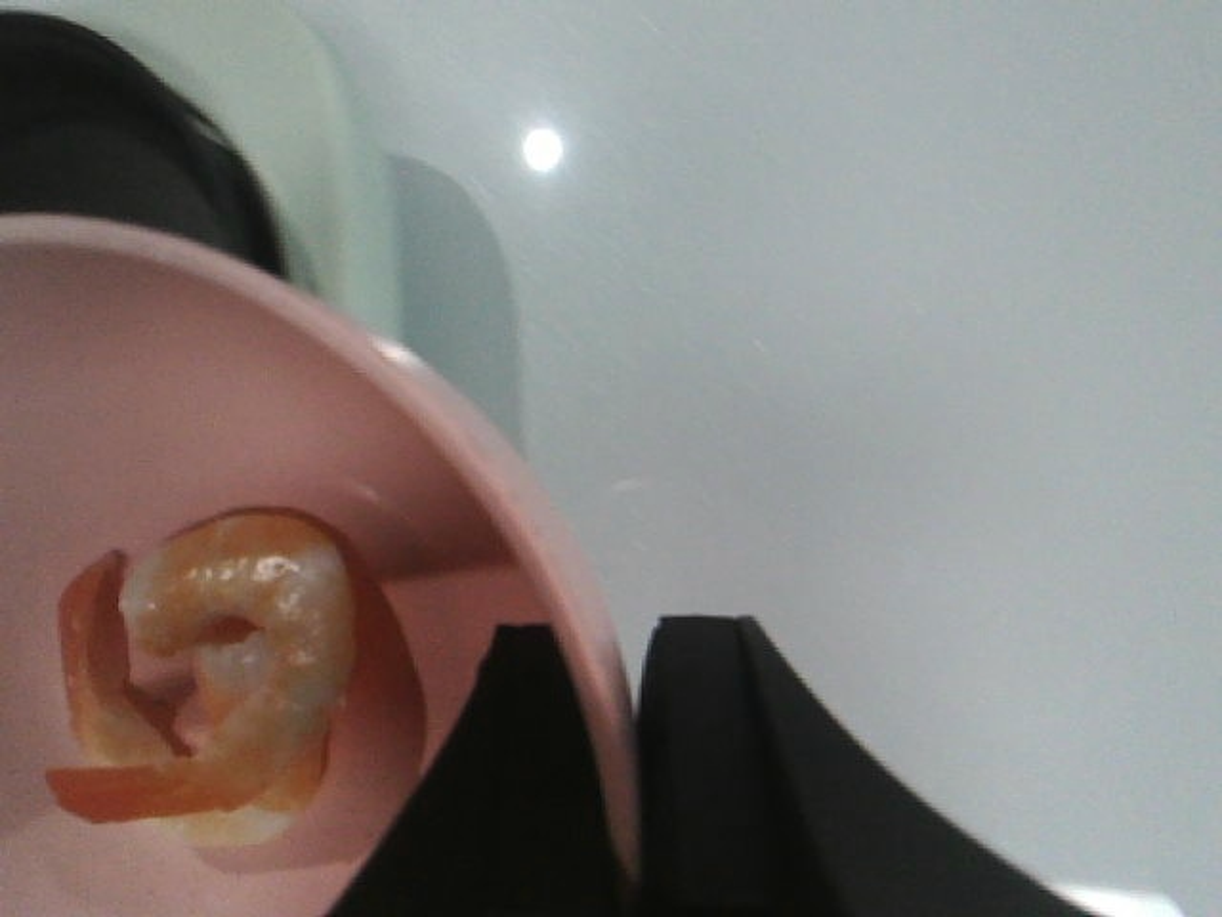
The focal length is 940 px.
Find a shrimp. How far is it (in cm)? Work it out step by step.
Pixel: (249, 591)
Opposite edges: (190, 832), (217, 518)
Span in pixels = √((217 − 190)² + (832 − 518)²) = 315 px
Actual span ≈ 4.9 cm
Distance from the camera = focal length × actual span ÷ span in pixels = 940 × 4.9 ÷ 315 = 14.6 cm
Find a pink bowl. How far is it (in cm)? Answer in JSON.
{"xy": [180, 386], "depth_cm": 13.6}
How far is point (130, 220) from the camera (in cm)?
23.7
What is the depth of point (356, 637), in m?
0.146
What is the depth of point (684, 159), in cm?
26.5
